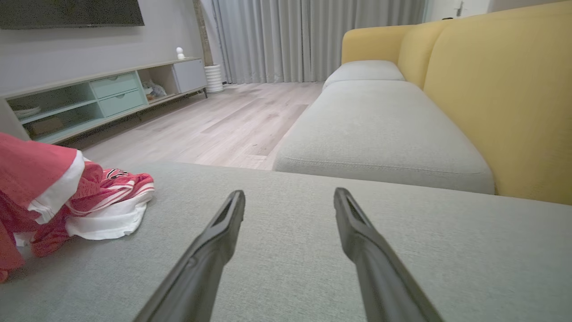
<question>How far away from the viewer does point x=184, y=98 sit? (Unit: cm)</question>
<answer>About 318.2 centimeters.</answer>
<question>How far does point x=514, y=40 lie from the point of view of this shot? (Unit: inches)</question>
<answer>About 20.6 inches.</answer>
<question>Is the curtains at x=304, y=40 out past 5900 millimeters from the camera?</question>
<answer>Nope.</answer>
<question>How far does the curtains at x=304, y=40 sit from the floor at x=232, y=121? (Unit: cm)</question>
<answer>About 215.7 centimeters.</answer>
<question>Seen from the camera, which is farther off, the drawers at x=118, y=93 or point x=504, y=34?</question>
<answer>The drawers at x=118, y=93.</answer>
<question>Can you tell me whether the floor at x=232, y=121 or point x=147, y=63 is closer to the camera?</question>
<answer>The floor at x=232, y=121.</answer>
